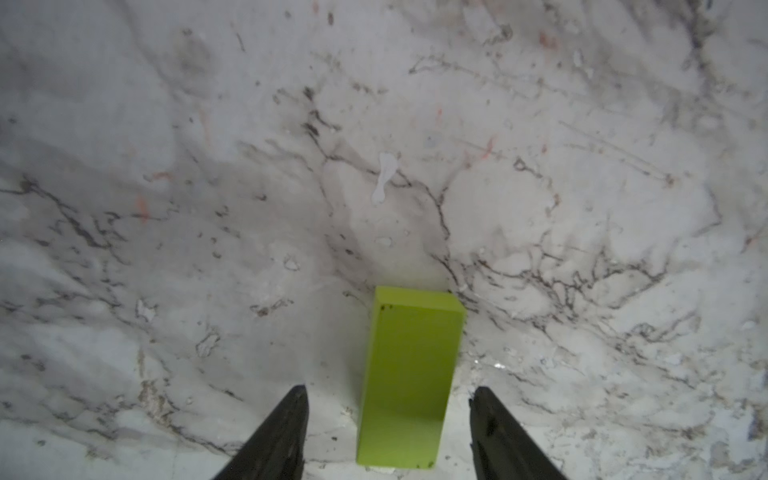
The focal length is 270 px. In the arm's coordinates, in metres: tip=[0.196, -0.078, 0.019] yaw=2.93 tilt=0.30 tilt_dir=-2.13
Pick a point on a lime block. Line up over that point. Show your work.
Lime block: at (409, 375)
Going straight down, the gripper lands at: (388, 396)
Offset right in the image ~ 0.007 m
Offset up in the image ~ 0.011 m
Image right, in the arm's axes = (cos(yaw), sin(yaw)) = (cos(2.93), sin(2.93)) = (-0.978, 0.210)
Image up, in the arm's axes = (-sin(yaw), cos(yaw)) = (-0.210, -0.978)
Move = offset right * image right + offset up * image up = 0.007 * (-0.978, 0.210) + 0.011 * (-0.210, -0.978) = (-0.009, -0.009) m
New position = tip + move = (0.196, -0.078) + (-0.009, -0.009) = (0.187, -0.087) m
Length of the move = sqrt((-0.009)**2 + (-0.009)**2) = 0.013 m
Lined up before moving (within 0.02 m)? 0.013 < 0.02, so yes
